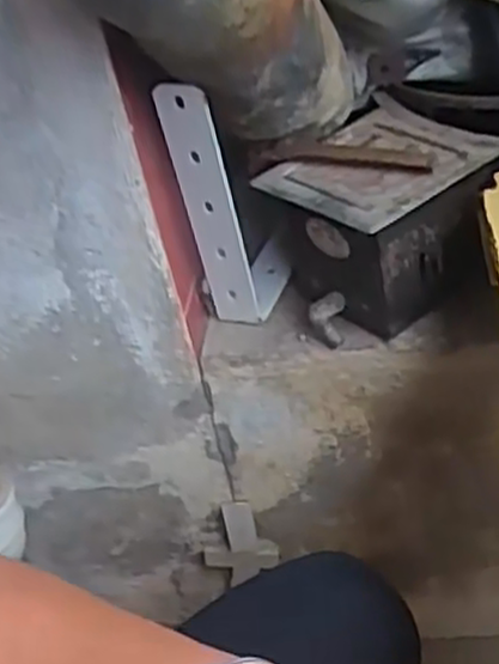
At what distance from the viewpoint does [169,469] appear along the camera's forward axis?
764 millimetres

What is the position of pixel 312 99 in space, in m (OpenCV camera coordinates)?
(0.048, -0.161, 0.638)

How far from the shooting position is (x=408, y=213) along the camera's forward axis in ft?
2.012

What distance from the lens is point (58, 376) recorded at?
712 mm

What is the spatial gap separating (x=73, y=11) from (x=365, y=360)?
30.9 centimetres

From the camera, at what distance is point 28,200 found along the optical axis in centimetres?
61.2

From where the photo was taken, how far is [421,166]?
63.4 centimetres

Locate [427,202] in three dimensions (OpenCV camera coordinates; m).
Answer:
(0.129, -0.091, 0.621)

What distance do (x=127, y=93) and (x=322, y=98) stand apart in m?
0.137

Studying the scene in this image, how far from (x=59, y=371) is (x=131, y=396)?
57 millimetres

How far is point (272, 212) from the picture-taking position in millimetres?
719

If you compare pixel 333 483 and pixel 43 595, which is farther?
pixel 333 483

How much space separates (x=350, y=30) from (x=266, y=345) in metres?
0.251

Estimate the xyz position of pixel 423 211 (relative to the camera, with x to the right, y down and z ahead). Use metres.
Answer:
(0.126, -0.085, 0.624)

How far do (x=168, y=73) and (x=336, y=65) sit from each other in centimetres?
13.6

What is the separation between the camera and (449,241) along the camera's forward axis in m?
0.669

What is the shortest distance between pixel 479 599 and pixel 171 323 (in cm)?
43.9

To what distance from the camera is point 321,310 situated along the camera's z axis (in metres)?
0.673

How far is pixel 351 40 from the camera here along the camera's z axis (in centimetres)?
72.3

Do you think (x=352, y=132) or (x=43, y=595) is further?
(x=352, y=132)
